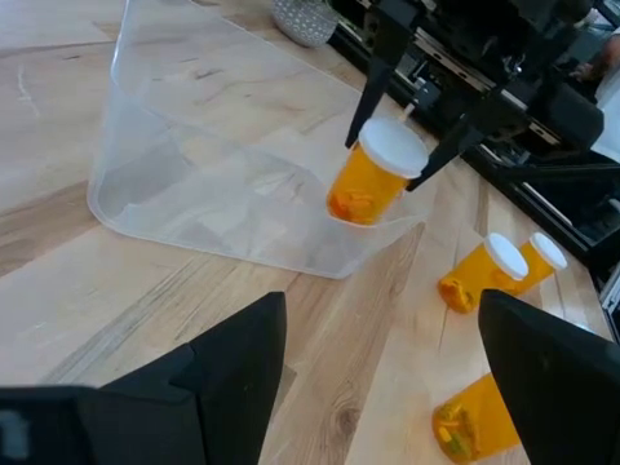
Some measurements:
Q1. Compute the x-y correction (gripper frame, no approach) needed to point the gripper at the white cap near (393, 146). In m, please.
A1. 0.016 right, 0.020 up

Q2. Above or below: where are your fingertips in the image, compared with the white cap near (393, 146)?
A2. below

